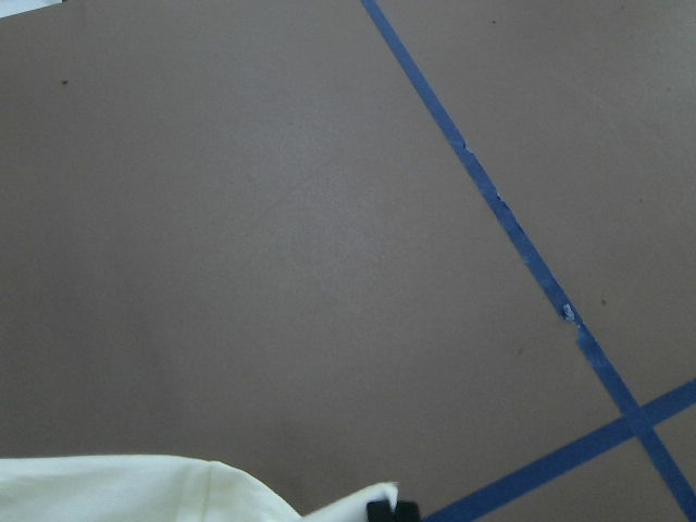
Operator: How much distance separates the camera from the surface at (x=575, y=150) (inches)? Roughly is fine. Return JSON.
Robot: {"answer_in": 12}
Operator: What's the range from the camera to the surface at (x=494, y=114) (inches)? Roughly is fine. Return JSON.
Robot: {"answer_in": 13}
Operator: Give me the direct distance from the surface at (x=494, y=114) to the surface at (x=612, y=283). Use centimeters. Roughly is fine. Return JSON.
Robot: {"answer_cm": 13}
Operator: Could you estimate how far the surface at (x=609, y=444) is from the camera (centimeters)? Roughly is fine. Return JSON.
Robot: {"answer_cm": 24}
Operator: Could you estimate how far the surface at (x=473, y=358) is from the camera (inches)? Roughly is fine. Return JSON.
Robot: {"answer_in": 10}
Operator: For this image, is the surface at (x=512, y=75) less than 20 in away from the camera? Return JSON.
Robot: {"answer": true}
